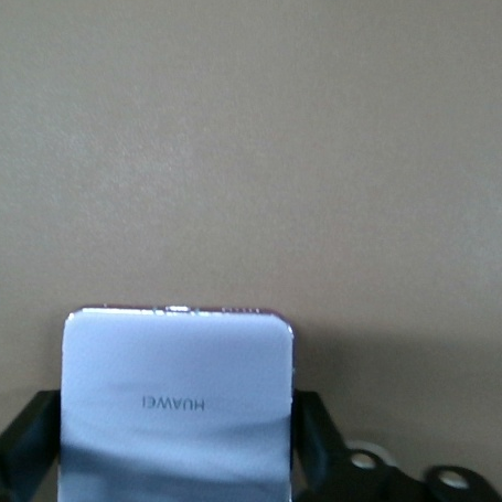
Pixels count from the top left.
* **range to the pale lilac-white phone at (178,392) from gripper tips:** 4 cm.
